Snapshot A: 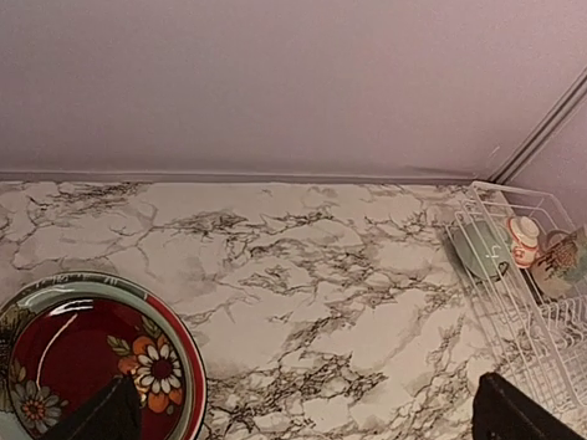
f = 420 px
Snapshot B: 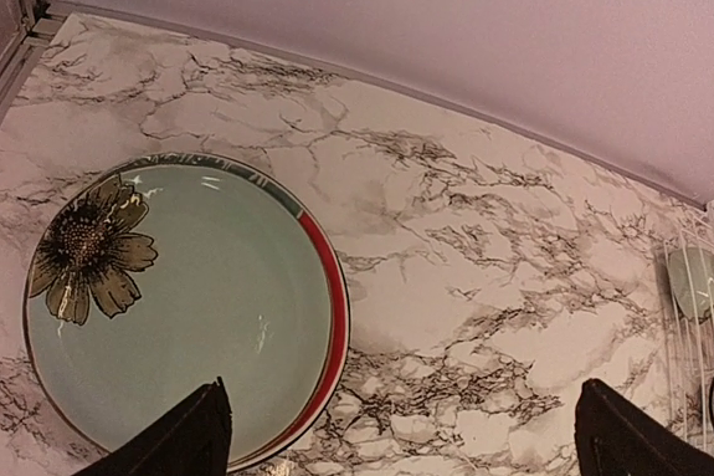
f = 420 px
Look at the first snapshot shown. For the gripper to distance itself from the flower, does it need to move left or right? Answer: right
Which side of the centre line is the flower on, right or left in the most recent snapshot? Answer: left
